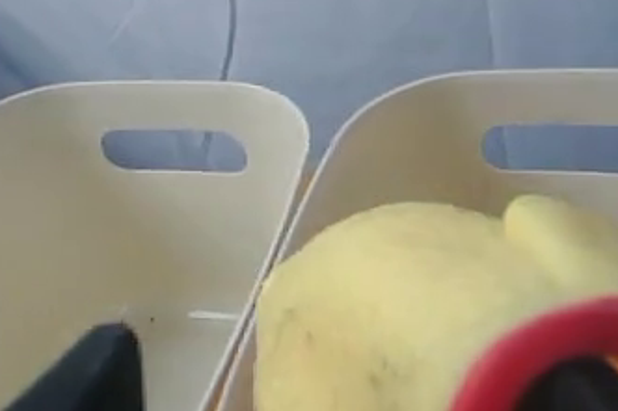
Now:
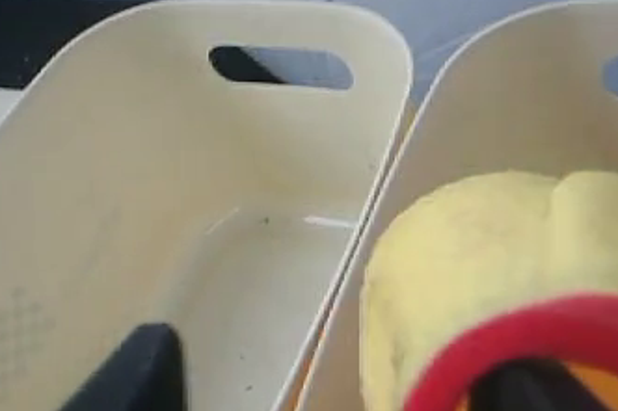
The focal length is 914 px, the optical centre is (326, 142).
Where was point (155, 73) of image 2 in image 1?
[41, 160]
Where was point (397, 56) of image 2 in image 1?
[293, 130]
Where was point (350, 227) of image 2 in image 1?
[241, 319]
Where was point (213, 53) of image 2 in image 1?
[105, 137]
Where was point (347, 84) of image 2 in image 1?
[240, 166]
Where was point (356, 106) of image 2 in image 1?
[248, 190]
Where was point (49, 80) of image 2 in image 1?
out of view
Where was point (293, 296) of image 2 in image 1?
[182, 391]
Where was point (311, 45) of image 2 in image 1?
[205, 125]
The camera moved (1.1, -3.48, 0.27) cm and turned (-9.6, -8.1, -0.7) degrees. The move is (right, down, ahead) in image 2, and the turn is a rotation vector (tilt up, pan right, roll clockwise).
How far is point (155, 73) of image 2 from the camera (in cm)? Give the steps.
Match in image 1: (41, 160)
Lens distortion: small
Without the rotation = (41, 160) rotated by (9.6, 8.1, 0.7) degrees = (176, 5)
Disparity in y = 5 - 73 = -68 px
Pixels from centre = 5 - 142 = -137 px
Depth = (focal length · move down - pixels from centre · move ahead) / disparity = (914 · (-3.48) - (-137) · 0.27) / (-68) = (-3180.72 - (-36.99)) / (-68) = -3143.73 / (-68) = 46.2 cm
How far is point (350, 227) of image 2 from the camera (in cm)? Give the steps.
Match in image 1: (241, 319)
Lens distortion: small
Without the rotation = (241, 319) rotated by (9.6, 8.1, 0.7) degrees = (370, 163)
Disparity in y = 163 - 227 = -64 px
Pixels from centre = 163 - 142 = 21 px
Depth = (focal length · move down - pixels from centre · move ahead) / disparity = (914 · (-3.48) - 21 · 0.27) / (-64) = (-3180.72 - 5.67) / (-64) = -3186.39 / (-64) = 49.8 cm
